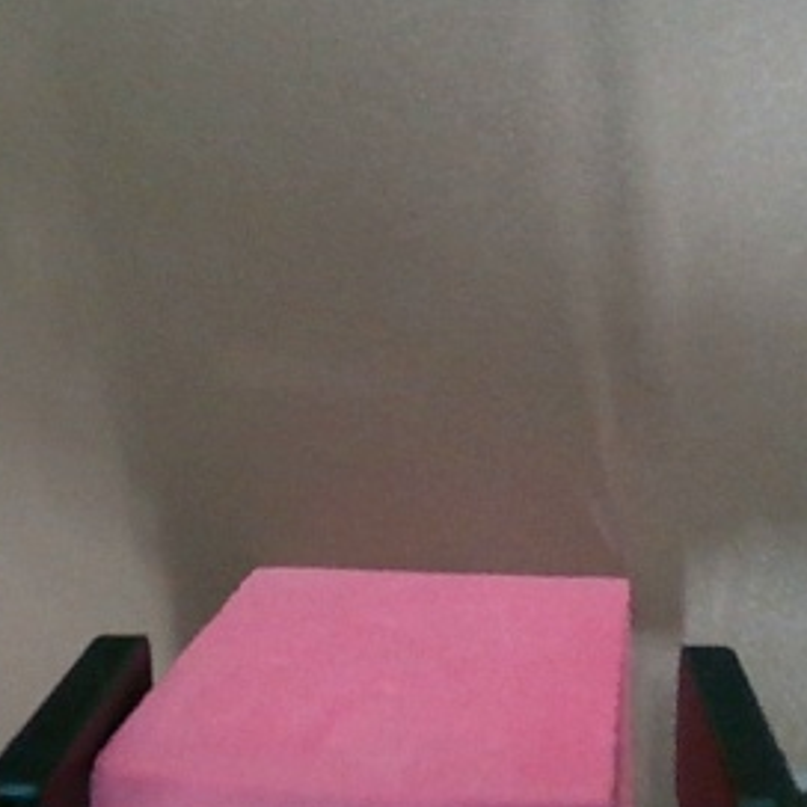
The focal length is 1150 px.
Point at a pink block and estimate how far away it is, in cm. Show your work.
Location: (369, 790)
Edge pixels: (96, 780), (627, 780)
Apparent size = 627 − 96 = 531 px
True size ≈ 5.9 cm
Depth = focal length × true size ÷ apparent size = 1150 × 5.9 ÷ 531 = 12.8 cm
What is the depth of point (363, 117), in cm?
16.9
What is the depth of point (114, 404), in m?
0.182
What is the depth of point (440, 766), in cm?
12.7
